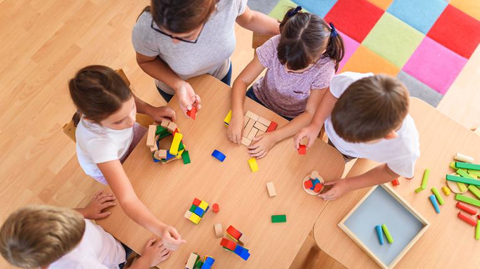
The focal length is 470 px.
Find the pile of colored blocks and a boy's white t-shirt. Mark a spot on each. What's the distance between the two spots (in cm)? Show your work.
Pile of colored blocks: pixel (174, 147), depth: about 153.8 cm
Boy's white t-shirt: pixel (380, 149), depth: about 146.7 cm
Difference in the image plane: about 64.9 cm
Depth difference = 153.8 - 146.7 = 7.1 cm
Total distance = sqrt(difference in the image plane^2 + depth difference^2) = sqrt(64.9^2 + 7.1^2) = 65.3 cm
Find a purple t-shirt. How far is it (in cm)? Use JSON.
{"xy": [287, 83], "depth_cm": 171.6}
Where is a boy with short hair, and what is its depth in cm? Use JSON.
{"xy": [366, 128], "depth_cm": 128.7}
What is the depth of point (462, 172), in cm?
156.0
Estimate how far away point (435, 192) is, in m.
1.546
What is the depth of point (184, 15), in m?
1.270
